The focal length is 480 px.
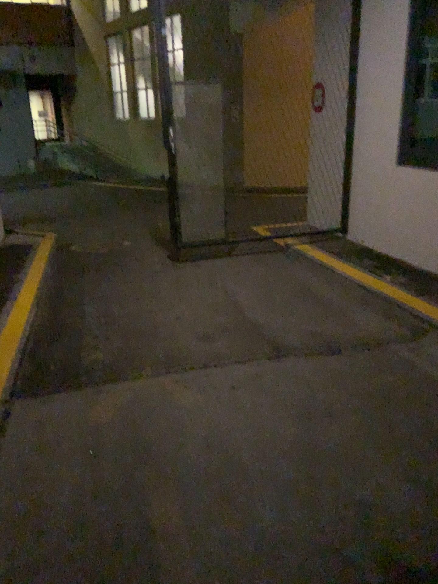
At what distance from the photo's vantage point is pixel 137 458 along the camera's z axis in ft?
7.59

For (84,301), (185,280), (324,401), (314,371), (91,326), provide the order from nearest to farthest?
(324,401), (314,371), (91,326), (84,301), (185,280)

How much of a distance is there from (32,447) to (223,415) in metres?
1.00

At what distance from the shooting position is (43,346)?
11.8ft

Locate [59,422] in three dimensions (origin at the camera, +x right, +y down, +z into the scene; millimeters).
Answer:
(-873, 751, 2656)

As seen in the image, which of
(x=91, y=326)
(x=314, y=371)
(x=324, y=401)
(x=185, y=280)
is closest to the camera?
(x=324, y=401)

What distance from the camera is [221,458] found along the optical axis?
89.8 inches

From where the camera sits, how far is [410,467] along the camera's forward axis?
216 cm

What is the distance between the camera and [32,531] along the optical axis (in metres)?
1.90

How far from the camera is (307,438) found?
2402 mm

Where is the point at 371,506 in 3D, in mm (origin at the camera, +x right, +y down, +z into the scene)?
(619, 889, 1943)

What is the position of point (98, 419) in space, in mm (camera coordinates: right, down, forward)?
(-660, 738, 2656)

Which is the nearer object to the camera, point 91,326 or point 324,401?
point 324,401

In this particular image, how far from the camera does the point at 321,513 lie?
1917mm

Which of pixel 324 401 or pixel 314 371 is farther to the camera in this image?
pixel 314 371

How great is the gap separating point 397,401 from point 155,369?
1.52 m

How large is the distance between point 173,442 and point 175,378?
2.34ft

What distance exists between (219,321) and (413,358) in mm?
1492

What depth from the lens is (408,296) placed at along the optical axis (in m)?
4.18

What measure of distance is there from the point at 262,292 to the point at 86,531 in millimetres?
2974

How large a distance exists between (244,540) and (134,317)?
2538 millimetres

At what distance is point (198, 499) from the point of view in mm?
2021

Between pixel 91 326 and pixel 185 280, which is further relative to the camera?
pixel 185 280
